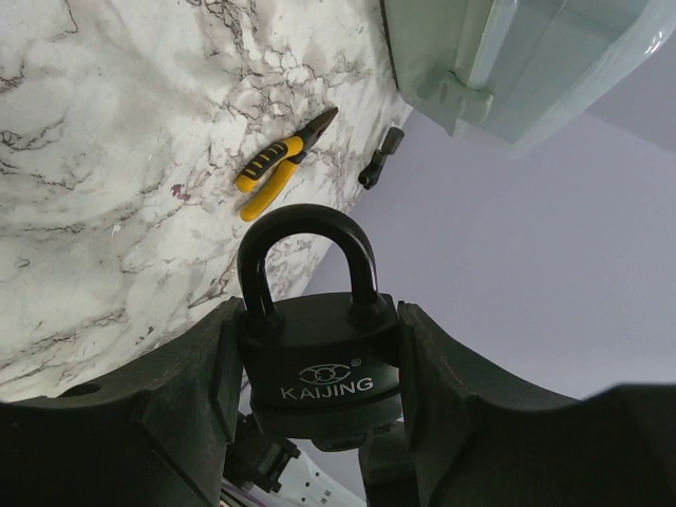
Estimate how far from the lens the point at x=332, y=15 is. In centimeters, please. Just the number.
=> 32.1
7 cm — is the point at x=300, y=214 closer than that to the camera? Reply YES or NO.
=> NO.
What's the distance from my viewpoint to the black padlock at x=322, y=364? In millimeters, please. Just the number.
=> 132
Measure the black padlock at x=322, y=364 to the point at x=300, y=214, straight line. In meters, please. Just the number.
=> 0.049
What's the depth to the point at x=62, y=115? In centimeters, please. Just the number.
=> 16.5
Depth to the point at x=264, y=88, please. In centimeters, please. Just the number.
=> 29.2
